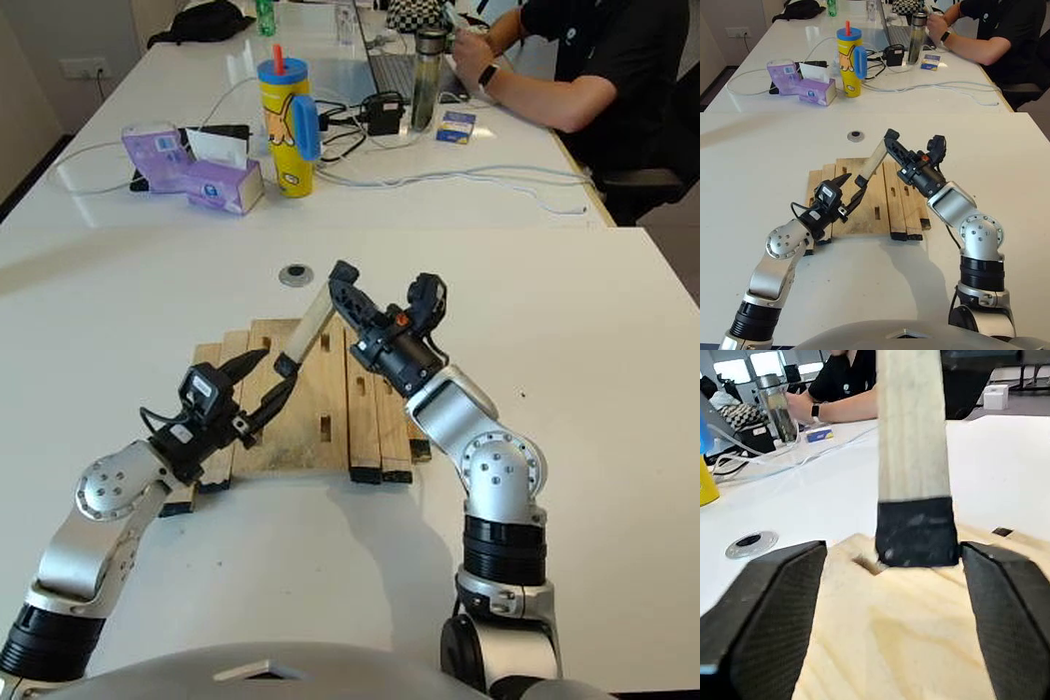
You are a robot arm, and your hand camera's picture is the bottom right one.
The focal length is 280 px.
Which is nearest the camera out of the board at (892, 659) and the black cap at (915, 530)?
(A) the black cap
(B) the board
A

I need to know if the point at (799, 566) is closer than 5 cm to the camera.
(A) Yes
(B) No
B

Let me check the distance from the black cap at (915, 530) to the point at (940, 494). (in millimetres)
17 mm

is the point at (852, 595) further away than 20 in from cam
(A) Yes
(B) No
B

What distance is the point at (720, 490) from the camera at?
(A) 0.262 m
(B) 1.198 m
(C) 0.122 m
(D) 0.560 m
D

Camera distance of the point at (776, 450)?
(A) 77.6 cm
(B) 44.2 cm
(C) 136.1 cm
A

